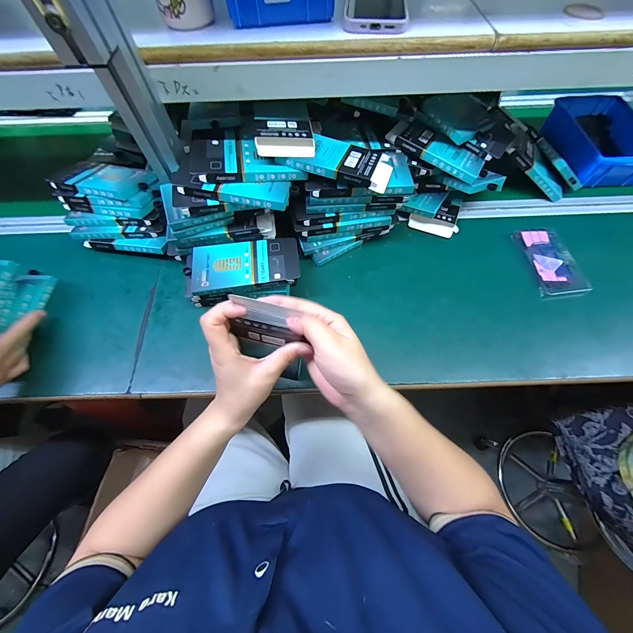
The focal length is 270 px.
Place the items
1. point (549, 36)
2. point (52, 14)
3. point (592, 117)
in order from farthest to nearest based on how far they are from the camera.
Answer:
point (592, 117), point (549, 36), point (52, 14)

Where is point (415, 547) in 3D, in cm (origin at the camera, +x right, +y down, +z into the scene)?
(7.6, 17.6, 21.0)

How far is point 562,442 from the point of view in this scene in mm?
537

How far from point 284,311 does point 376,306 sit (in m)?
0.20

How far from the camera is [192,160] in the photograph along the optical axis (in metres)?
0.37

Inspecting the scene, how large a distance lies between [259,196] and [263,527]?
37.2 cm

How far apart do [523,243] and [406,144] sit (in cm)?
25.1

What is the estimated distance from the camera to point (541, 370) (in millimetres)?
367

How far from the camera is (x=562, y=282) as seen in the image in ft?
1.38

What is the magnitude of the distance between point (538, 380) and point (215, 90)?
1.810ft

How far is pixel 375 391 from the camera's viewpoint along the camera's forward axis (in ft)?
0.81

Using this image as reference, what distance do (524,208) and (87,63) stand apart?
64.0cm

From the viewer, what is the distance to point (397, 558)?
0.20 metres

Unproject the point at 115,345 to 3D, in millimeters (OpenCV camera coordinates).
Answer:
(-292, 42, 399)

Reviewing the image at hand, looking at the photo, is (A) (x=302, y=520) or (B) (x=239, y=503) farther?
(B) (x=239, y=503)

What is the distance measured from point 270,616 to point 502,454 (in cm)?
93.5

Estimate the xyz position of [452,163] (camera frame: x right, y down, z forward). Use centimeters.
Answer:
(20.3, -22.8, 40.9)

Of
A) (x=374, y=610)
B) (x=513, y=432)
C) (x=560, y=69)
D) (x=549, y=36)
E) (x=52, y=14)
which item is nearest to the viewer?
(x=374, y=610)

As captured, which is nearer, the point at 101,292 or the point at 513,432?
the point at 101,292

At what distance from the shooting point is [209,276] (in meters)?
0.39

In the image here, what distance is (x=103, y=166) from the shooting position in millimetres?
466

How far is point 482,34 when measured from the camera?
0.31m
